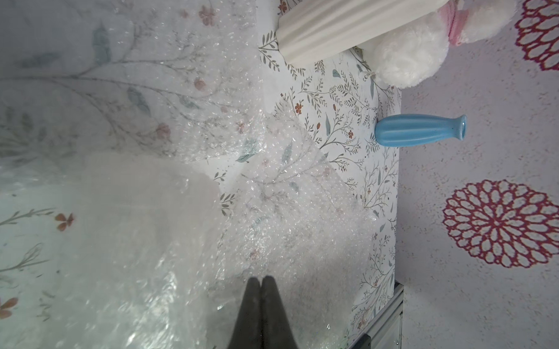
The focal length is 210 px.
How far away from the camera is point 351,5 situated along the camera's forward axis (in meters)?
0.175

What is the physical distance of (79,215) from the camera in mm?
128

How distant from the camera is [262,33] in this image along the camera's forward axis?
0.216m

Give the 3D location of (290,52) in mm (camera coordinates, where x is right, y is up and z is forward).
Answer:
(11, 129, 231)

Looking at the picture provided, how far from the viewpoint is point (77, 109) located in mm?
124

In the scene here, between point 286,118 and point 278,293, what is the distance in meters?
0.199

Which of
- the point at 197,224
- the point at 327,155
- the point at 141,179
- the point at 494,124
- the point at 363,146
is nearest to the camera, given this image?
the point at 141,179

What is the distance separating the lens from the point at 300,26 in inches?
8.19

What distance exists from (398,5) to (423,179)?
0.502 m

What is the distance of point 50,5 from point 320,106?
27.5 centimetres

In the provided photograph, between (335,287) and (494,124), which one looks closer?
(335,287)

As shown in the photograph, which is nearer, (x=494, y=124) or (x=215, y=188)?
(x=215, y=188)

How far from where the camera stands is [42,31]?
111 mm

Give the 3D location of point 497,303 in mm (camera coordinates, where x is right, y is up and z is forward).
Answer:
(472, -262, 493)

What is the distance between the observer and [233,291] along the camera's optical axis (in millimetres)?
217

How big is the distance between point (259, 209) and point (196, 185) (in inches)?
3.07

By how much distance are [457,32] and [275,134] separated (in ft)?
1.050

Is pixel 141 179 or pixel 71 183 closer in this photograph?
pixel 71 183

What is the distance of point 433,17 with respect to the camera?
23.5 cm

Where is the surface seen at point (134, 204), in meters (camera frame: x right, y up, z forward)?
(-0.111, -0.021, 0.150)

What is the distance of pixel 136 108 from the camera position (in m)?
0.146

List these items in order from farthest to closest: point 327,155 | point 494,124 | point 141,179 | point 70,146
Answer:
point 494,124, point 327,155, point 141,179, point 70,146

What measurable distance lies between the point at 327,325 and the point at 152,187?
347 millimetres
